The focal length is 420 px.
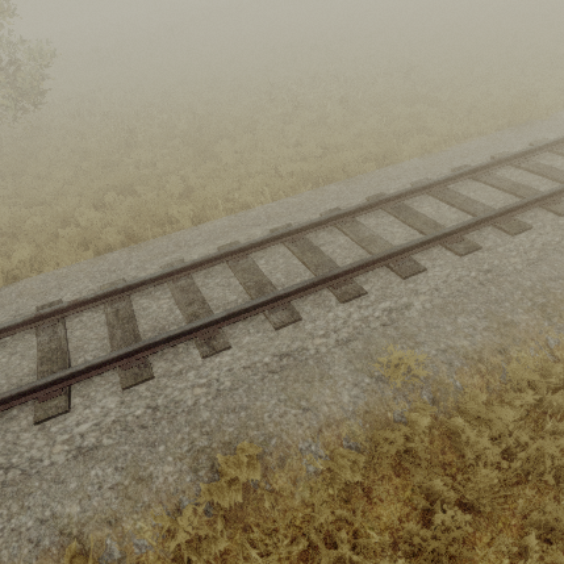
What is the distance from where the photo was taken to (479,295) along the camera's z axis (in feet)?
20.9

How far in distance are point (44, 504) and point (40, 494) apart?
132 millimetres

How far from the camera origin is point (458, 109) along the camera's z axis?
13369 mm

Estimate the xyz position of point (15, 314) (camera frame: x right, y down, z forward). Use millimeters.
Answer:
(-4444, 542, 6645)

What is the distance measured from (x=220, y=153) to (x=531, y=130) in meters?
8.24

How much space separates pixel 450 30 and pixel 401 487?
85.1 feet

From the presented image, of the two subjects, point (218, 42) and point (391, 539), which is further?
point (218, 42)

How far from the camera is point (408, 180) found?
9.23m

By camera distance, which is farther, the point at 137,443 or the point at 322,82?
the point at 322,82

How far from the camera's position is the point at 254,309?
612cm

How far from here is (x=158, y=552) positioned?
13.6 ft

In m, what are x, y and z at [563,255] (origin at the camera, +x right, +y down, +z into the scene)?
(4.36, -0.41, 6.95)

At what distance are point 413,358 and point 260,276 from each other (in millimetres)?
2780

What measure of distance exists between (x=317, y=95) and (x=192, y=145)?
557cm

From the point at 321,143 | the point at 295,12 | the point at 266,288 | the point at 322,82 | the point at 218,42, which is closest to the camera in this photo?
the point at 266,288

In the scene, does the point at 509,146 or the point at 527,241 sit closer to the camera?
the point at 527,241

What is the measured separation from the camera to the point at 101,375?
546 centimetres

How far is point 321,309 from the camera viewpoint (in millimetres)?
6158

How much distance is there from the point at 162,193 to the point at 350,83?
11066 mm

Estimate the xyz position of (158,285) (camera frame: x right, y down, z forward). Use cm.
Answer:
(-211, 6, 696)

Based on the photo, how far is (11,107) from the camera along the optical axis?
1376cm

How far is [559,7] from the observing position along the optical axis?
83.0 feet

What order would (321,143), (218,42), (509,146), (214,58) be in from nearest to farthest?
(509,146), (321,143), (214,58), (218,42)
